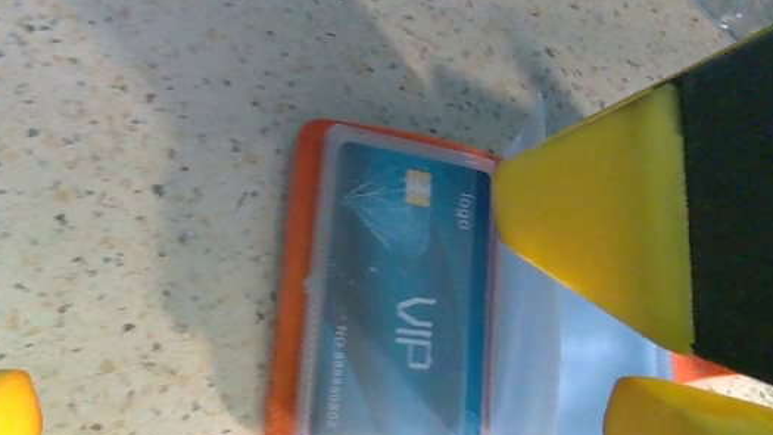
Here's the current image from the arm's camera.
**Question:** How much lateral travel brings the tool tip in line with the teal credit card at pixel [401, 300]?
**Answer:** That's 2cm right.

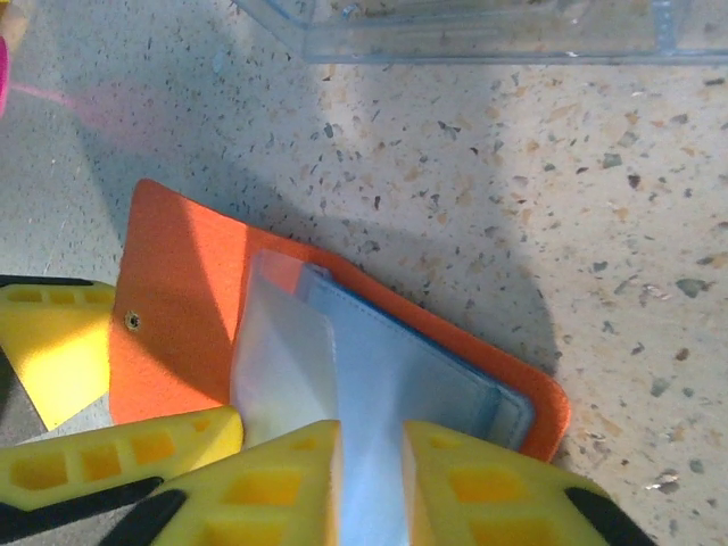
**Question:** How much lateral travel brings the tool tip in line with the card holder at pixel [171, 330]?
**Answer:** That's 7cm left.

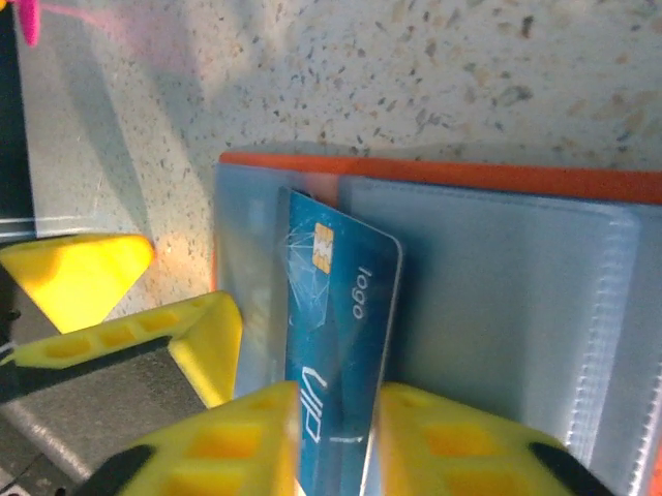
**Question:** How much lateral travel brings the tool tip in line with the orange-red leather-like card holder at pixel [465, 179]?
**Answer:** That's 3cm right.

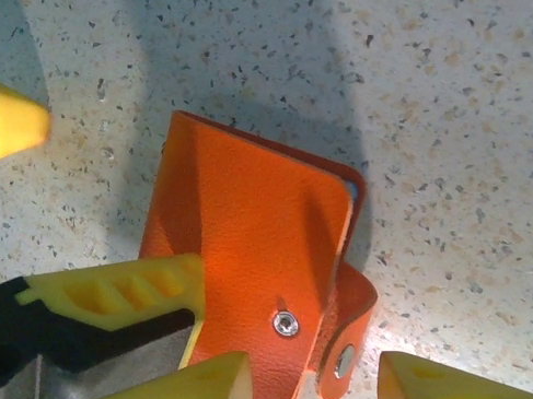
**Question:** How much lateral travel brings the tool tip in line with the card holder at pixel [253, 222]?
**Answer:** That's 2cm left.

